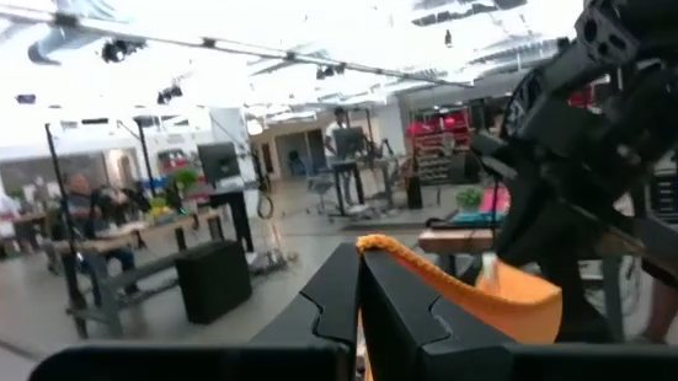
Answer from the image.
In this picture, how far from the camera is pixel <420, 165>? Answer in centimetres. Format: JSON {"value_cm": 612.1}
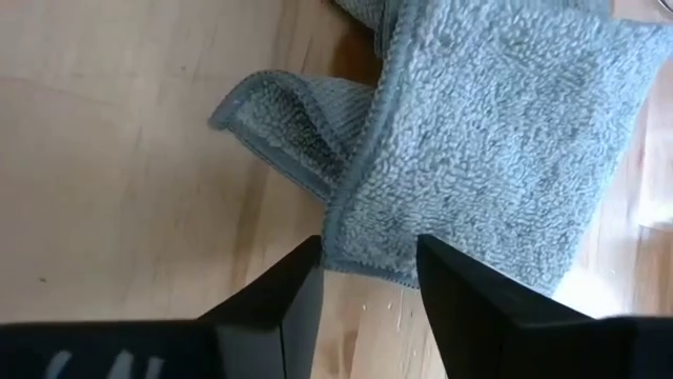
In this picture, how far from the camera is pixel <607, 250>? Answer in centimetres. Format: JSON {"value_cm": 18.9}
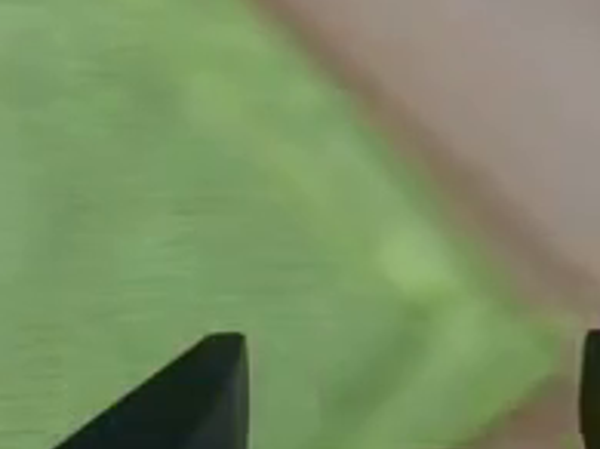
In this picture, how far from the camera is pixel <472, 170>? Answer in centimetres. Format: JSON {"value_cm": 22.3}
